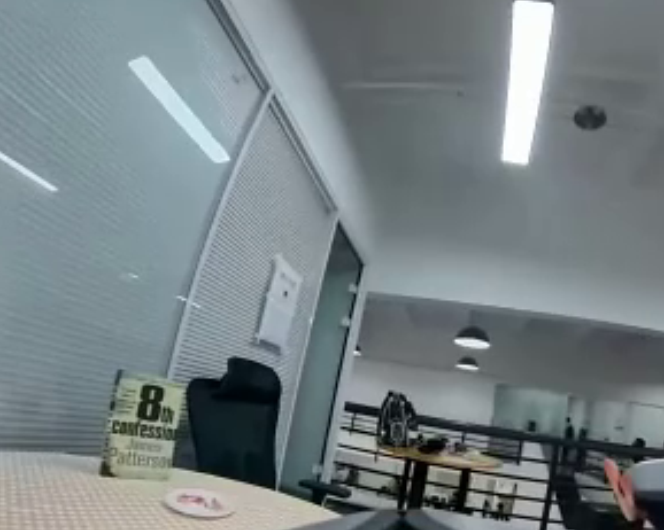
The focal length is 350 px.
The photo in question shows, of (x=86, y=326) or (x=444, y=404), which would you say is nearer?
(x=86, y=326)

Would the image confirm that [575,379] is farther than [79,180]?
Yes

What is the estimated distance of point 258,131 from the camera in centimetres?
167.9

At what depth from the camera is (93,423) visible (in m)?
0.909

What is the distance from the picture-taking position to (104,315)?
985mm

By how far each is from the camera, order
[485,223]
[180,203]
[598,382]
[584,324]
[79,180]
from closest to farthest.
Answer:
[79,180] → [180,203] → [584,324] → [485,223] → [598,382]

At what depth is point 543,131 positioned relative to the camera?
270.8 cm

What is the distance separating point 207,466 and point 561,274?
3.186 m

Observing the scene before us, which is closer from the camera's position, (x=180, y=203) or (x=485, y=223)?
(x=180, y=203)

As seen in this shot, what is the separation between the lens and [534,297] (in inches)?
110.96

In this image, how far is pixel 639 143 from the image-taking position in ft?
7.739

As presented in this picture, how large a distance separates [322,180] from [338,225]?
0.562 metres

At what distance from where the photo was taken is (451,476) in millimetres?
3512

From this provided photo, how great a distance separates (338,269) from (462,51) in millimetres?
2022

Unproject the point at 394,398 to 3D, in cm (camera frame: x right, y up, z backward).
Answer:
(43.5, -95.2, -232.5)

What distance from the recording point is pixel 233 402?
1298mm

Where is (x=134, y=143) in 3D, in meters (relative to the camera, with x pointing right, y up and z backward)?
(-0.622, 0.399, -1.061)

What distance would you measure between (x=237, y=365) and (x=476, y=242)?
2696mm

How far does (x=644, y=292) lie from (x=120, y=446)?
383.7cm

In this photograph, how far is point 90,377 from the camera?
923 mm

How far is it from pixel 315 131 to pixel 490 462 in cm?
257.9

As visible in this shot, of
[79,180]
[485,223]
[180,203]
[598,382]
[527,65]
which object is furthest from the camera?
[598,382]

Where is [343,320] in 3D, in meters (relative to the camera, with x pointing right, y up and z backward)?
(0.101, -0.506, -3.188)
